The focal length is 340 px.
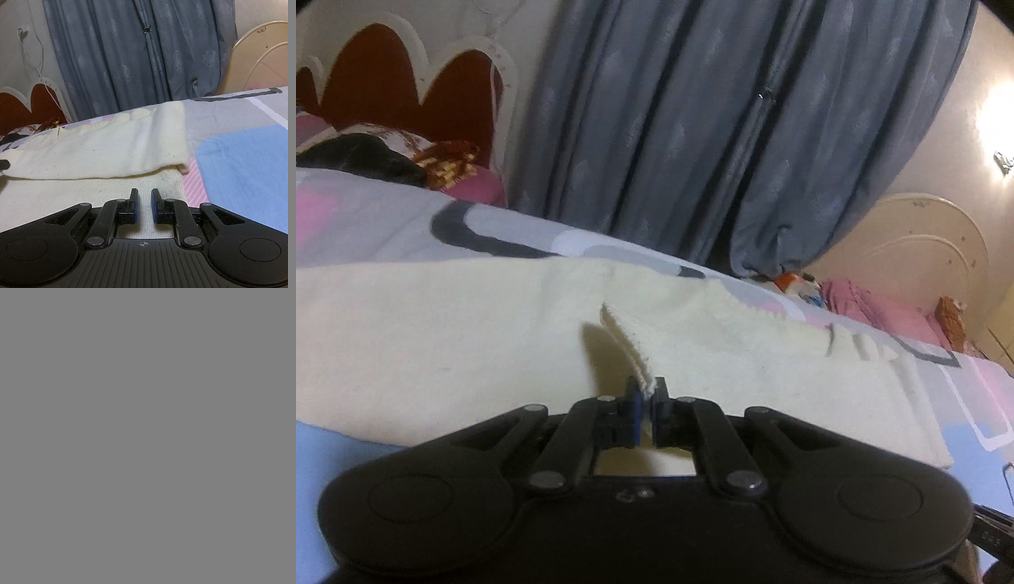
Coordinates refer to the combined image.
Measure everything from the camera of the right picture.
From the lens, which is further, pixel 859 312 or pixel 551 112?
pixel 859 312

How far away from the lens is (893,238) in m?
1.21

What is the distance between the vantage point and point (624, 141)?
38.24 inches

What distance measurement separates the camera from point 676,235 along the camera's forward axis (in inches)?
49.00

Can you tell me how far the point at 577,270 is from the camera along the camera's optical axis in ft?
0.79

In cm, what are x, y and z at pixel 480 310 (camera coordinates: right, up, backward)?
(-10.4, -0.2, -18.8)

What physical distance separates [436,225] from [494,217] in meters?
0.05

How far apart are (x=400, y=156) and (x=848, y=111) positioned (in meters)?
1.37

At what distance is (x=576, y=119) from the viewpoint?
2.971 feet

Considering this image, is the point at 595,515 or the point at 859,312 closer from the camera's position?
the point at 595,515

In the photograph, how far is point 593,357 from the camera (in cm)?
19.2

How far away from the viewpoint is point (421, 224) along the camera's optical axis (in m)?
0.23

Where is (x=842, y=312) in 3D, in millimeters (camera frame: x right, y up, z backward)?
(810, -25, -1218)

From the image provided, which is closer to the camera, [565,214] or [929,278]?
[565,214]

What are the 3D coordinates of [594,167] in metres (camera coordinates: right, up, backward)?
(-0.173, 0.451, -1.004)

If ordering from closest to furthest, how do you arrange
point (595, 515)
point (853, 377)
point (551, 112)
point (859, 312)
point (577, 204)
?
1. point (595, 515)
2. point (853, 377)
3. point (551, 112)
4. point (577, 204)
5. point (859, 312)

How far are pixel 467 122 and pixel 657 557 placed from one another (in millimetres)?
1238

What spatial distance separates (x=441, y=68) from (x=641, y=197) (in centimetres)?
89.0

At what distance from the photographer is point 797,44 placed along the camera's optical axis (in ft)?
2.56

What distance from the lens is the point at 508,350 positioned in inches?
6.92

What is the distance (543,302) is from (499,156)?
41.38 inches

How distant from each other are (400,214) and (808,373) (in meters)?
0.37

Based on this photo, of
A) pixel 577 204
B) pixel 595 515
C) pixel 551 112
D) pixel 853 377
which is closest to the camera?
pixel 595 515
